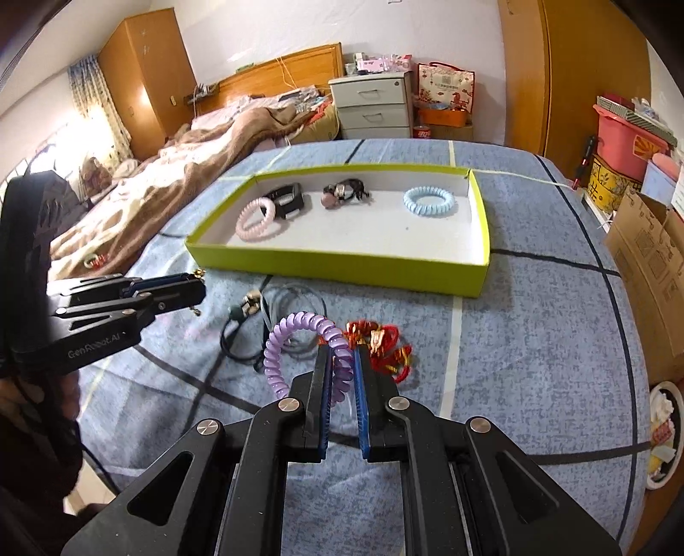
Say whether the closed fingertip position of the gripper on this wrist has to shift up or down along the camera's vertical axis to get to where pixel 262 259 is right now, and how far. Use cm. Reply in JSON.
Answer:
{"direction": "up", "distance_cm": 5.9}

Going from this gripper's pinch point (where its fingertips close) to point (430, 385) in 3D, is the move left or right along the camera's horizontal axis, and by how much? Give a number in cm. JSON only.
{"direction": "right", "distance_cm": 5.1}

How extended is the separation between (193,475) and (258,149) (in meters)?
0.931

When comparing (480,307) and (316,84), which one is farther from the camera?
(316,84)

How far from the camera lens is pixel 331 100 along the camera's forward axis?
127.5 cm

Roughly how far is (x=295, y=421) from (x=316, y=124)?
1347 millimetres

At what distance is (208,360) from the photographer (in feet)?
0.576

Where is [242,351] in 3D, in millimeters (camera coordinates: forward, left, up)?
(177, 71, -47)

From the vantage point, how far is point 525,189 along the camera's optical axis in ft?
0.817

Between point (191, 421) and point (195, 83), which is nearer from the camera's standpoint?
point (191, 421)

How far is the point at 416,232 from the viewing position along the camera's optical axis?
22.6 centimetres

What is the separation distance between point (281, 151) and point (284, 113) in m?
0.968

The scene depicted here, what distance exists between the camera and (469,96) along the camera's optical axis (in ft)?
3.605

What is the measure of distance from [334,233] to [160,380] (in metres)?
0.205

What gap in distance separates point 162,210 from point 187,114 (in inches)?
75.29

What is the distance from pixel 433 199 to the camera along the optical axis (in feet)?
0.842

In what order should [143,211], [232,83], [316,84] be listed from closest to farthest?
[143,211] < [316,84] < [232,83]

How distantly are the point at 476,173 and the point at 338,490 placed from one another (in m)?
0.360

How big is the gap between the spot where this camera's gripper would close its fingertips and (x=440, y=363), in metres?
0.063

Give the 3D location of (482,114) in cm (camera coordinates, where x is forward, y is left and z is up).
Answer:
(125.6, -93.1, 112.8)

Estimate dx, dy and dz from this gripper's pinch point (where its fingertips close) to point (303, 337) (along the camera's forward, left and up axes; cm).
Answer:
(4.9, 2.6, 0.2)

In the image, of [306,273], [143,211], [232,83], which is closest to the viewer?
[306,273]

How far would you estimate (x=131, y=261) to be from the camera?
1.553 ft

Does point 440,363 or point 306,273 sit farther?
point 306,273

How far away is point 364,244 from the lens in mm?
228

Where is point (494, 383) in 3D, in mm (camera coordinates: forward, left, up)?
(129, -91, -57)

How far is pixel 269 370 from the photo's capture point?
4.89 inches
